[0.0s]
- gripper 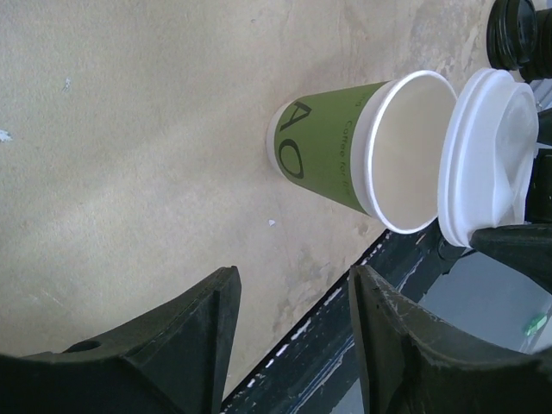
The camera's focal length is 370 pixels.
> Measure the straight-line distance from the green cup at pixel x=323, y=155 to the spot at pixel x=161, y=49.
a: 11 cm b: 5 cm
a
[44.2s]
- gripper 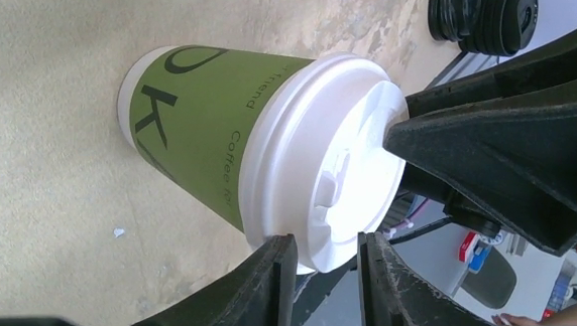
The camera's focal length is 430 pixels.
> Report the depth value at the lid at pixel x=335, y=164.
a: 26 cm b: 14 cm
b
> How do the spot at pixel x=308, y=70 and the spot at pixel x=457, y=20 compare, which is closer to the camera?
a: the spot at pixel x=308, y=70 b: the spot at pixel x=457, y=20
a
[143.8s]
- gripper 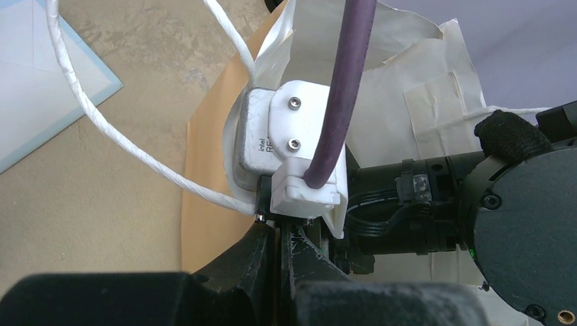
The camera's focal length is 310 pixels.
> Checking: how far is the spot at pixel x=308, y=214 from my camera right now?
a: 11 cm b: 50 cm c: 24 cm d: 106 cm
a
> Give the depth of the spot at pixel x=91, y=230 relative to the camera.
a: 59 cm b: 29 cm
b
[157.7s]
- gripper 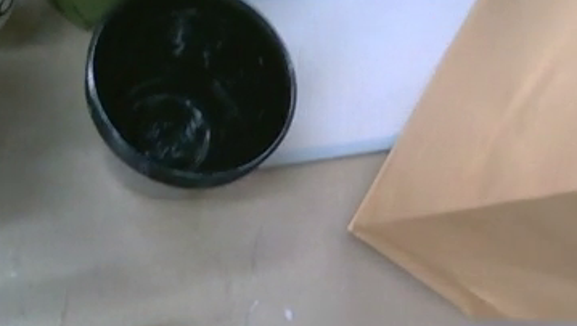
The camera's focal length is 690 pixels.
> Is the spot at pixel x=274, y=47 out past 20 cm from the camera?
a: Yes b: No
a
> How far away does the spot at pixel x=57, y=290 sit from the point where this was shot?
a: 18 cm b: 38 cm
b
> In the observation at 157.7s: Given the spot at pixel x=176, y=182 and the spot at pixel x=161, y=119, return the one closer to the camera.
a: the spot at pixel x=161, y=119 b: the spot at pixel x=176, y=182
b
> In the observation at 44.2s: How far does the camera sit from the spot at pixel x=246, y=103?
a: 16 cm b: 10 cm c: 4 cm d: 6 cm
a
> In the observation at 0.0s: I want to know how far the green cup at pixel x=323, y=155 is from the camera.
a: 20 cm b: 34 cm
a
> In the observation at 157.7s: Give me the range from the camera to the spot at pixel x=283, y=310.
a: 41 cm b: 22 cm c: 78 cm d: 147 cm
a
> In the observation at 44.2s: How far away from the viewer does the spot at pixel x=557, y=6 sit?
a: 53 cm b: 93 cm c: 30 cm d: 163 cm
a
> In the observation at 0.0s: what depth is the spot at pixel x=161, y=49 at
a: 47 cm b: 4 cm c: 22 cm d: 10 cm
c
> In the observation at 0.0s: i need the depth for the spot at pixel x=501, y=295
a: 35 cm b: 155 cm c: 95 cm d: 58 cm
d
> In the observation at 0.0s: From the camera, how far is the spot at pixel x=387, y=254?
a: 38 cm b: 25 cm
a
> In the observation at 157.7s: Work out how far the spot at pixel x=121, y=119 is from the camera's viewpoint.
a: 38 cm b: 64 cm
a
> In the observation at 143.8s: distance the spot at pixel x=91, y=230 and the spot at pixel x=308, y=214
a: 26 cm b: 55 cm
a
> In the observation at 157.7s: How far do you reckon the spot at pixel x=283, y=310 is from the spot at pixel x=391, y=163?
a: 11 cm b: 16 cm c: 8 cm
a
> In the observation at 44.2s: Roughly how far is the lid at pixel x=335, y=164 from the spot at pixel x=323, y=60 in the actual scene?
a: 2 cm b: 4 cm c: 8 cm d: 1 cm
b
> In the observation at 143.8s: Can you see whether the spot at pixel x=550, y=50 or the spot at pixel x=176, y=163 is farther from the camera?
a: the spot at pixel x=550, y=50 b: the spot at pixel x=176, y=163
a
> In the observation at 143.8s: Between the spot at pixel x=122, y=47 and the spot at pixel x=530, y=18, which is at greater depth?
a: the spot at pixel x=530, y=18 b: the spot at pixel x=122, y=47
a
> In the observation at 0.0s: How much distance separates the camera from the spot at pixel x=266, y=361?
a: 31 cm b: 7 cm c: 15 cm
a
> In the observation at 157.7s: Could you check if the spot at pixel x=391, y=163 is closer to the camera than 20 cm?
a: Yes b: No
b
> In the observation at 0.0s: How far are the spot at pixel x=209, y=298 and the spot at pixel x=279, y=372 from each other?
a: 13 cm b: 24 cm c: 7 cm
b
